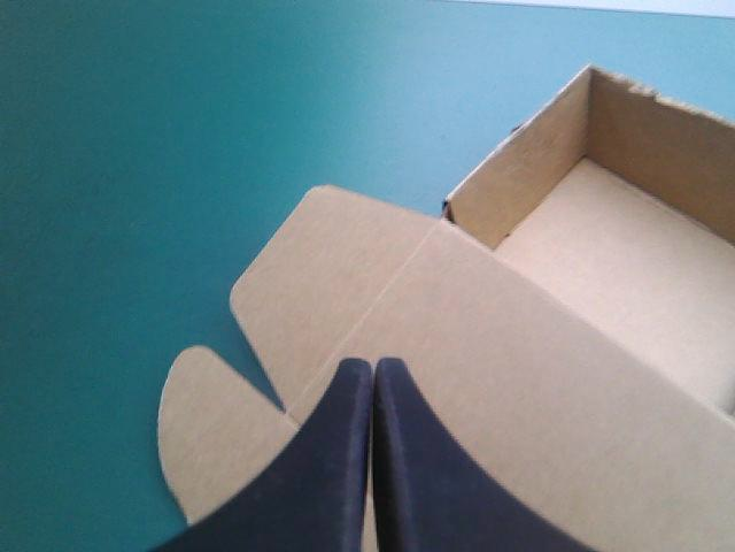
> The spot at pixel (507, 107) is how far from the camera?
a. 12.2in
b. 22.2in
b.
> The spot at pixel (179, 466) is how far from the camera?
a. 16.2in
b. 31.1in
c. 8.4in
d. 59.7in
a.
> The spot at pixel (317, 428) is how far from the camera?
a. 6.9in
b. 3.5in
b.
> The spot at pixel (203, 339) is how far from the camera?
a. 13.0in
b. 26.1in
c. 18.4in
c.
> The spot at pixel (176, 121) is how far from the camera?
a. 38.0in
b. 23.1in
b.
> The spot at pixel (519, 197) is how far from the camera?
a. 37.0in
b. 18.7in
b.
